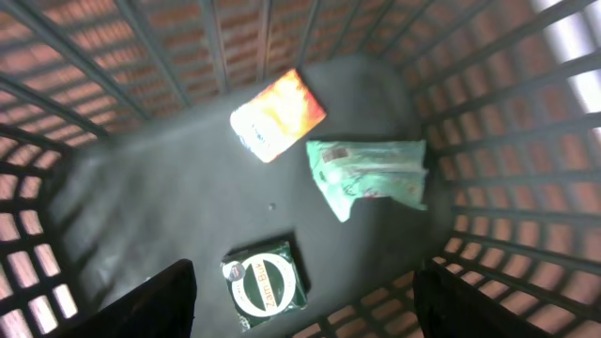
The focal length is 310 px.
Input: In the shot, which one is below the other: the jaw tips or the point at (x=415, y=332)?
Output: the point at (x=415, y=332)
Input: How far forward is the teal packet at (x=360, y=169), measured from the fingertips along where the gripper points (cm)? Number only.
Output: 18.5
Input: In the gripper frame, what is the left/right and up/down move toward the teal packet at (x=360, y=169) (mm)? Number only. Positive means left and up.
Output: -54, -53
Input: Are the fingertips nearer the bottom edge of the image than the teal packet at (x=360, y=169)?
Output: yes
